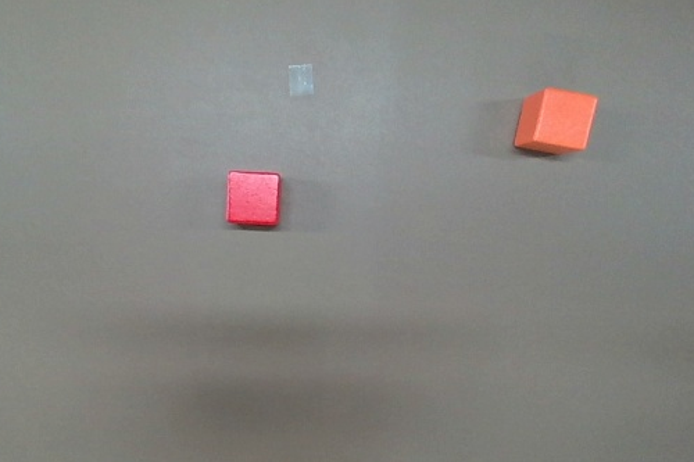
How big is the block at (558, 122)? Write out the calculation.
Real span ≈ 6.2 cm
Endpoints: (521, 114), (590, 129)
Span in the image = sqrt((590 - 521)^2 + (129 - 114)^2) = 71 px
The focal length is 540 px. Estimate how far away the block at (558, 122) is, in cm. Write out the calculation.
Depth = focal length * real span / span in the image = 540 * 6.2 / 71 = 47.2 cm
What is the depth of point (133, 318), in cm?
58.3
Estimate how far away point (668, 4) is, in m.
0.510
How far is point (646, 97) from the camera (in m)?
0.524
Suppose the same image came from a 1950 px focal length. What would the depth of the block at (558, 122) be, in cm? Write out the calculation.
Depth = focal length * real span / span in the image = 1950 * 6.2 / 71 = 170.3 cm
